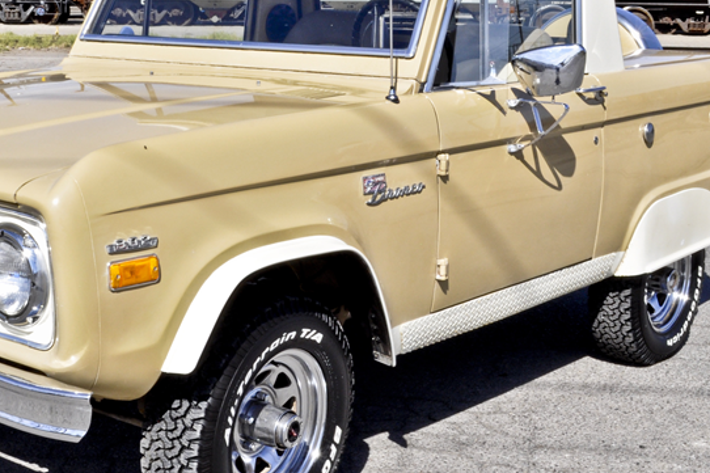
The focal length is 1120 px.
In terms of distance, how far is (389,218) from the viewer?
366 cm

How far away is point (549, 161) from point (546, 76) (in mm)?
572

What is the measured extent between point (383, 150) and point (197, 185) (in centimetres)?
77

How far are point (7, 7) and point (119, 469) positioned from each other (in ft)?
96.5

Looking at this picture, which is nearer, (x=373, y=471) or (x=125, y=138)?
(x=125, y=138)

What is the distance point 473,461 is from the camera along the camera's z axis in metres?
4.26

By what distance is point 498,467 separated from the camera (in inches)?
166

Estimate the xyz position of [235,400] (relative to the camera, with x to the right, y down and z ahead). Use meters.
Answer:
(-0.35, 0.48, 3.30)

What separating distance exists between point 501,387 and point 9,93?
2509 mm

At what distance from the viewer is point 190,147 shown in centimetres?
309

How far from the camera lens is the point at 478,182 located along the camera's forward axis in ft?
13.1

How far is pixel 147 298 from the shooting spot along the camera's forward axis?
9.66 feet

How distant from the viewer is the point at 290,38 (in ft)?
14.7

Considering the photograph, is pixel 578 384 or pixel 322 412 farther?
pixel 578 384

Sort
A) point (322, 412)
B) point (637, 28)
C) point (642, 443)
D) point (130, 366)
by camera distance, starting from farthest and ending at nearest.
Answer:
point (637, 28) → point (642, 443) → point (322, 412) → point (130, 366)

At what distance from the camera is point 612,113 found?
4659 millimetres

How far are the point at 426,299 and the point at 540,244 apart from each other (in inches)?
27.5

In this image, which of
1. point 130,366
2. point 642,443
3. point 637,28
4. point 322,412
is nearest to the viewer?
point 130,366

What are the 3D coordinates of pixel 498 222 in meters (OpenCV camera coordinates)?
(0.52, -0.05, 4.11)

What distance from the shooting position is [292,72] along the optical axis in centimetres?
431

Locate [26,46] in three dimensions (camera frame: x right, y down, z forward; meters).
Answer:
(-7.10, -4.12, 23.84)

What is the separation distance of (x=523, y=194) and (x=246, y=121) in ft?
4.25

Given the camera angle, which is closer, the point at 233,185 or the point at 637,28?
the point at 233,185
